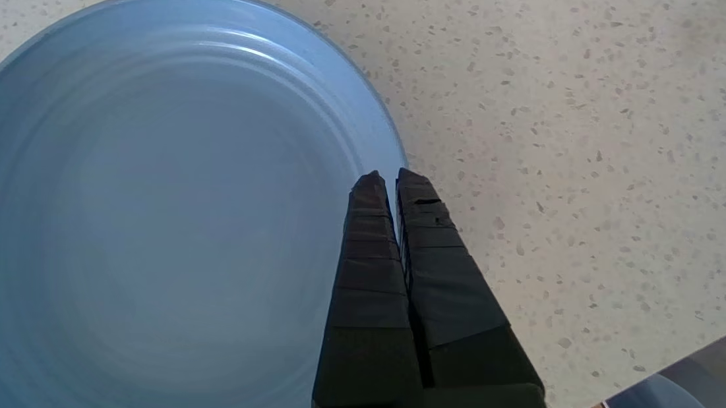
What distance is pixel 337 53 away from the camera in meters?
0.17

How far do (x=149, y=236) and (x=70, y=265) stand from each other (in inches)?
1.45

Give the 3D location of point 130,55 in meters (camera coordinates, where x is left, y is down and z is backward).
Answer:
(0.108, -0.069, -0.193)

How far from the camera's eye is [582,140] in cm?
18.9

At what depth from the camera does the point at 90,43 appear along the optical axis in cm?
18.7

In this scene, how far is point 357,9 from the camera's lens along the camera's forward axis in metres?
0.20

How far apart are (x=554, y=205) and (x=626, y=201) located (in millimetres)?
31

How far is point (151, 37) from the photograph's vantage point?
0.620 feet

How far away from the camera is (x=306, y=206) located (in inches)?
7.25

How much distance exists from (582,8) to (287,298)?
0.19 metres

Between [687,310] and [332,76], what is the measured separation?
0.18 m

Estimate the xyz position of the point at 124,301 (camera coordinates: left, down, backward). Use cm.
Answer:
(10.5, 4.3, -18.5)

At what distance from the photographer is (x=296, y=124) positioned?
0.618 ft

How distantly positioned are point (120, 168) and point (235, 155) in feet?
0.18

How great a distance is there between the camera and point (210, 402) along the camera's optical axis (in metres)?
0.17

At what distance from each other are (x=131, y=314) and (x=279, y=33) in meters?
0.14

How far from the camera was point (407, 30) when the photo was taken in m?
0.20

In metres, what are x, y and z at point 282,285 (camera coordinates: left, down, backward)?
(0.035, 0.034, -0.179)
